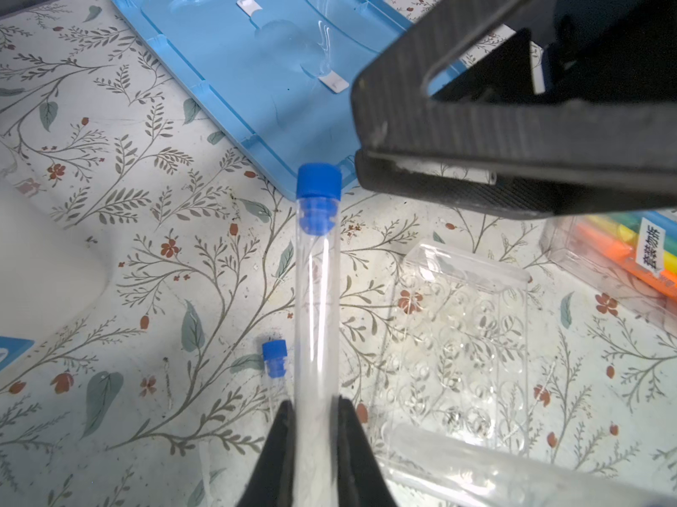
Q: Can you tell if point [257, 164] is closer to the camera than point [187, 352]? Return JSON.
A: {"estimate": false}
Q: How far from the camera would you say point [269, 128] is, in centimeters? Return JSON.
A: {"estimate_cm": 25.0}
Q: Roughly how far is point [579, 443] from point [342, 299] in the actual scene, in centimeters? Return JSON.
A: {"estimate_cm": 17.7}
